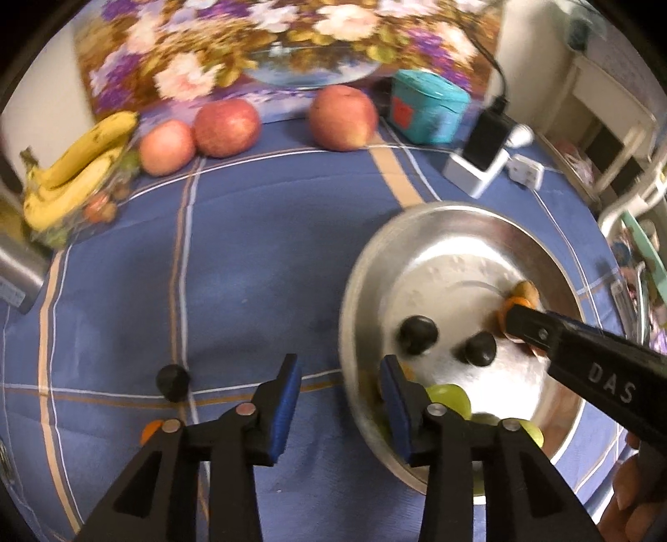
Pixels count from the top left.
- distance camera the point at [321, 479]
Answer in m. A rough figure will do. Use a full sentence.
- The z-distance from the camera to the point at [321, 479] is 0.13 metres.
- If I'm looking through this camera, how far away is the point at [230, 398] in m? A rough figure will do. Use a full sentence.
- The range from the camera to the point at [230, 398] is 0.15 metres.
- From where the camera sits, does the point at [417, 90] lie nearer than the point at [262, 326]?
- nope
